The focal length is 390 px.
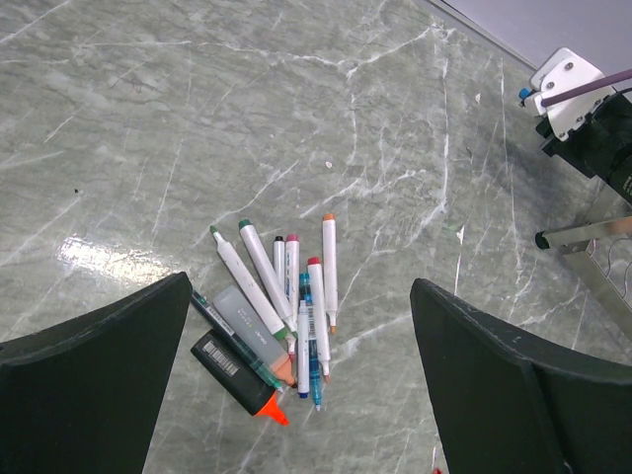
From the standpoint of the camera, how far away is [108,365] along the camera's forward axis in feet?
0.304

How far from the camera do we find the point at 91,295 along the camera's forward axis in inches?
11.48

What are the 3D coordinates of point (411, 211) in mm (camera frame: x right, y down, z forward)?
(106, -30, 425)

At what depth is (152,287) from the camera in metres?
0.125

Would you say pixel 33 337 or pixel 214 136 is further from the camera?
pixel 214 136

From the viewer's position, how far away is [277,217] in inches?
14.30

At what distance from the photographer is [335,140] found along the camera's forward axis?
0.405 meters

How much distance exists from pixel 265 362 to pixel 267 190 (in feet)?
0.509

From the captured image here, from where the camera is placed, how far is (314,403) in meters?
0.340

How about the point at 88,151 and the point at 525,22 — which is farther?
the point at 525,22

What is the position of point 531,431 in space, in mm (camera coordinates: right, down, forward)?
(38, 33, 67)

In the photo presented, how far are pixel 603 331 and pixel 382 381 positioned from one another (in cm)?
34.8

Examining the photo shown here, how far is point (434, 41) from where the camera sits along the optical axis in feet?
1.631

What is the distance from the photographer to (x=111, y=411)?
9.4 centimetres

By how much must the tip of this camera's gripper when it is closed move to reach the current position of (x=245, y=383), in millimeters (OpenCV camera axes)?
(-49, 97, 157)

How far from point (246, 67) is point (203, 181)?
129mm

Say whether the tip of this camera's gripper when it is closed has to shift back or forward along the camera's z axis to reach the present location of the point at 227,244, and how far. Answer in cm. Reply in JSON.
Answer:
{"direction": "forward", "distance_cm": 18.0}

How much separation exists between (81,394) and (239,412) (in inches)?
10.11

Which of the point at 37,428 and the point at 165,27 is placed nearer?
the point at 37,428

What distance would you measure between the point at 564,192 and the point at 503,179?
0.385 ft

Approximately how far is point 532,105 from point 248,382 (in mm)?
358

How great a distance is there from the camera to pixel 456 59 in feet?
1.664

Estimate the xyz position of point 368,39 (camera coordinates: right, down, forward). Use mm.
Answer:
(64, -237, 454)

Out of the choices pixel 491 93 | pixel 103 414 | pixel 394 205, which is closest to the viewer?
pixel 103 414

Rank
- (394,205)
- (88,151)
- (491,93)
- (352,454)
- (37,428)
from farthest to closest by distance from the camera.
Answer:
(491,93) → (394,205) → (352,454) → (88,151) → (37,428)

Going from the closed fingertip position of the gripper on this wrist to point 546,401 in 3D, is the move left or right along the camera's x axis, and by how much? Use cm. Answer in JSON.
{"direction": "right", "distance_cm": 4.4}

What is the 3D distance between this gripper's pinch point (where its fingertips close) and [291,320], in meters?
0.189
